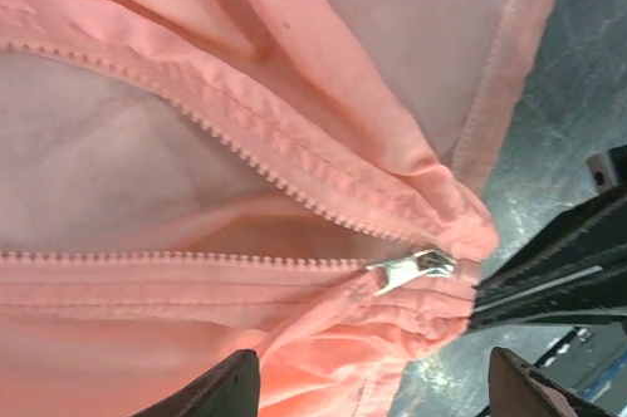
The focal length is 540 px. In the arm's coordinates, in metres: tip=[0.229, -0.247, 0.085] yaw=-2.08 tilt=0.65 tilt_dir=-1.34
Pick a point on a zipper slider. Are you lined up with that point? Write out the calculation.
Zipper slider: at (427, 263)
Spot straight below the gripper: (325, 311)
Offset right in the picture ≈ 0.037 m
Offset up in the picture ≈ 0.009 m
Picture right, in the arm's axes = (cos(yaw), sin(yaw)) = (cos(-2.08), sin(-2.08)) = (-0.487, -0.873)
Picture up, in the arm's axes = (-sin(yaw), cos(yaw)) = (0.873, -0.487)
Move = offset right * picture right + offset up * picture up = 0.037 * (-0.487, -0.873) + 0.009 * (0.873, -0.487) = (-0.010, -0.037) m
Target = tip + move = (0.229, -0.247) + (-0.010, -0.037) = (0.219, -0.284) m
Length of the move = sqrt((-0.010)^2 + (-0.037)^2) = 0.038 m
Lined up (within 0.02 m)? 0.038 >= 0.02, so no
